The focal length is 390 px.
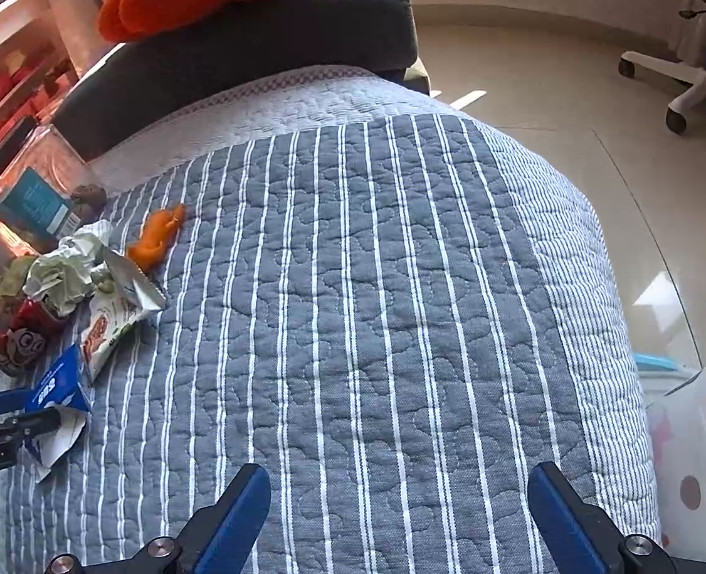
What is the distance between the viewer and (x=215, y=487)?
7.69 inches

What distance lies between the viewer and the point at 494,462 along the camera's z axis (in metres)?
0.18

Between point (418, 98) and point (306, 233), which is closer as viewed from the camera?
point (306, 233)

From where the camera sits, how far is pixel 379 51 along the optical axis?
0.42m

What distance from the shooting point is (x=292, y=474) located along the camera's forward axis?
0.19m

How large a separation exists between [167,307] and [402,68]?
40.6 cm

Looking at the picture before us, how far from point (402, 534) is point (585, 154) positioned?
81.8 centimetres

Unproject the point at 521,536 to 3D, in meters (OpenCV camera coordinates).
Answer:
(0.084, 0.123, 0.150)

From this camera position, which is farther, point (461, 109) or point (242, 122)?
point (461, 109)

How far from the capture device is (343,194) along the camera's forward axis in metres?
0.30

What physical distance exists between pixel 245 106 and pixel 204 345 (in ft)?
0.98

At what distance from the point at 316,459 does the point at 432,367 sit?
0.273 feet

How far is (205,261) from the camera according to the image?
0.29 meters

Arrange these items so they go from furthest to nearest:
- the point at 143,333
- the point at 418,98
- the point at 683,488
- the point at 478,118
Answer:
1. the point at 478,118
2. the point at 418,98
3. the point at 143,333
4. the point at 683,488

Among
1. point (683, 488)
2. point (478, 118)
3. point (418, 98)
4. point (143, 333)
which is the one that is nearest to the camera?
point (683, 488)

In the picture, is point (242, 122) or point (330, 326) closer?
point (330, 326)

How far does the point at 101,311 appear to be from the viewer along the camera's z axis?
283mm

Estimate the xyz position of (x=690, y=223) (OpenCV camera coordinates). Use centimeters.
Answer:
(66.5, -17.5, 55.8)

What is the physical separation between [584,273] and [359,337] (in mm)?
154

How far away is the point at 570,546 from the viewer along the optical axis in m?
0.06

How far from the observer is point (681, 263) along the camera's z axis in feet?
1.68

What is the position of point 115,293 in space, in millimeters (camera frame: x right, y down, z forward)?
(-203, -4, 287)

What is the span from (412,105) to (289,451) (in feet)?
1.06
